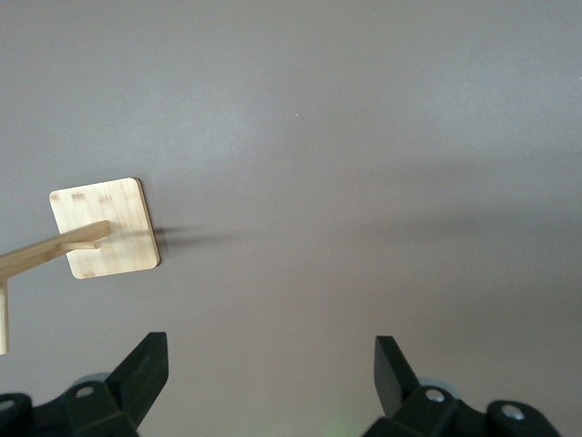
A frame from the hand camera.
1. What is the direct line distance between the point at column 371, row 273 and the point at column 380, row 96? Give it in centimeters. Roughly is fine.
29 cm.
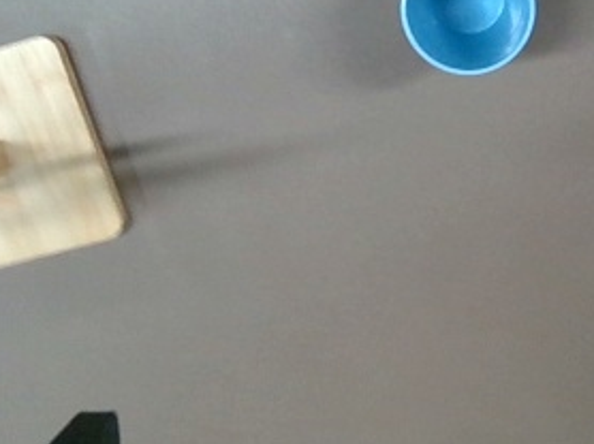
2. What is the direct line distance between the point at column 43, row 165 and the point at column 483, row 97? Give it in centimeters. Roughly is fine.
34 cm.
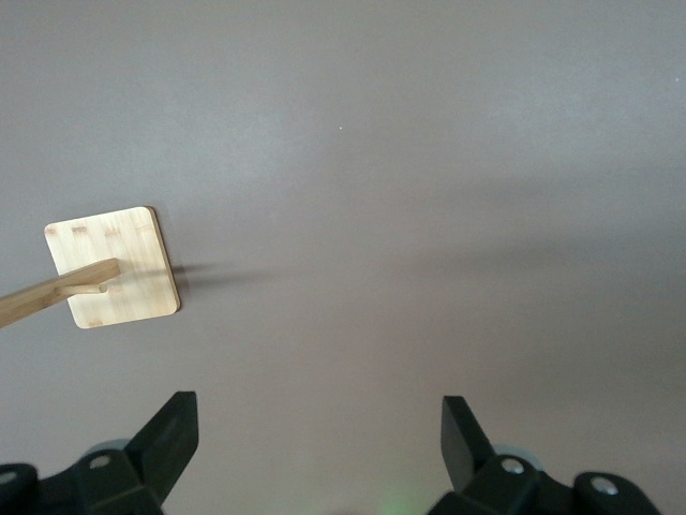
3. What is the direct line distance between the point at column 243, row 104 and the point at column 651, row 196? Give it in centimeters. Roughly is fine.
56 cm.
